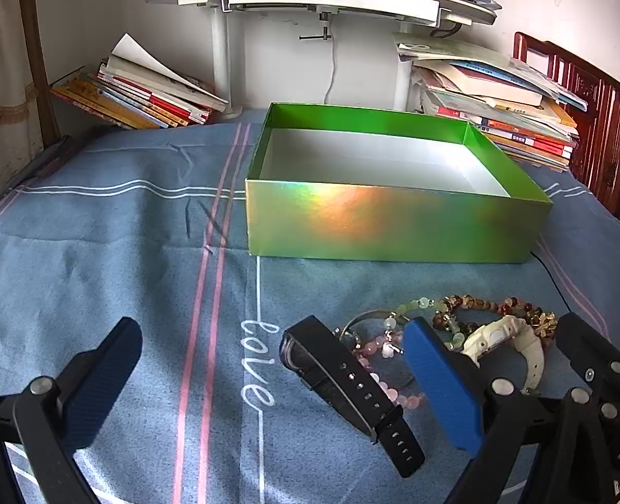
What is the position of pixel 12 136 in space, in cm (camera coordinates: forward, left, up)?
(29.3, 43.1, 16.2)

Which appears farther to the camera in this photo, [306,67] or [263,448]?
[306,67]

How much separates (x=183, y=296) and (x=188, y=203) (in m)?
0.13

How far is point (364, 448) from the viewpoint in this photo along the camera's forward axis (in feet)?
0.51

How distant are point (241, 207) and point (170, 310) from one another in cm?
14.3

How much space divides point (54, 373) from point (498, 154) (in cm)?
47.2

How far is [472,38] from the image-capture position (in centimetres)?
54.1

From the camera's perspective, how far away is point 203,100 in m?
0.46

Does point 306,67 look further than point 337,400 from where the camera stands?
Yes

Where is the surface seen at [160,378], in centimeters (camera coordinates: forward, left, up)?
(17.4, 9.1, -8.1)

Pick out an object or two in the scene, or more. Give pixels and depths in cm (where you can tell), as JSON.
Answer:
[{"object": "black watch", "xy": [349, 387]}, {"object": "shiny green box", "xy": [396, 220], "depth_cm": 24.1}, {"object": "pale green bead string", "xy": [417, 309]}]

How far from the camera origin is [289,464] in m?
0.15

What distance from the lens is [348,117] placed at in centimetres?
38.0

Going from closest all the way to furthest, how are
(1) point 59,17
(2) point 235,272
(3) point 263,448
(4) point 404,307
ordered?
(3) point 263,448, (4) point 404,307, (2) point 235,272, (1) point 59,17

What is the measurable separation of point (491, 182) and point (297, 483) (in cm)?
36.3

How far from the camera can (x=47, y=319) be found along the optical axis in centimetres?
19.0

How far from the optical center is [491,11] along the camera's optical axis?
0.941 ft

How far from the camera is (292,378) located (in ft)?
0.62
